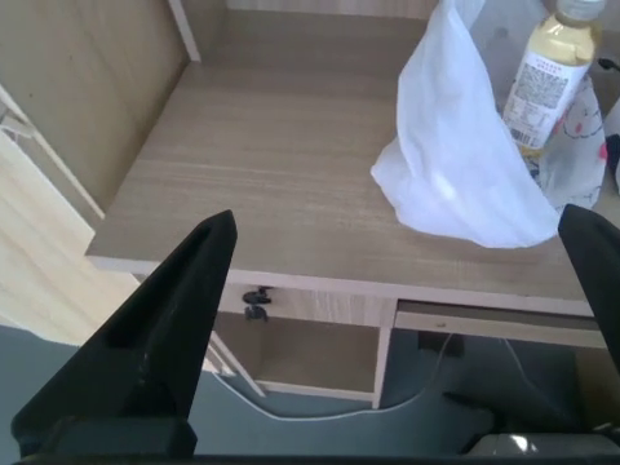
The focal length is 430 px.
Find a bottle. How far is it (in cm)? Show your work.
Pixel: (565, 39)
Edge pixels: (523, 57), (577, 86)
Size in pixels = √((577 − 523)² + (86 − 57)²) = 61 px
True size ≈ 6.0 cm
Distance = focal length × true size / size in pixels = 430 × 6.0 / 61 = 42.3 cm
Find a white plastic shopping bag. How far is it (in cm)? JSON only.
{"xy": [464, 193], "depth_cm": 39.0}
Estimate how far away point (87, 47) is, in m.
0.437
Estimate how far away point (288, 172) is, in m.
0.484
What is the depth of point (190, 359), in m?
0.100
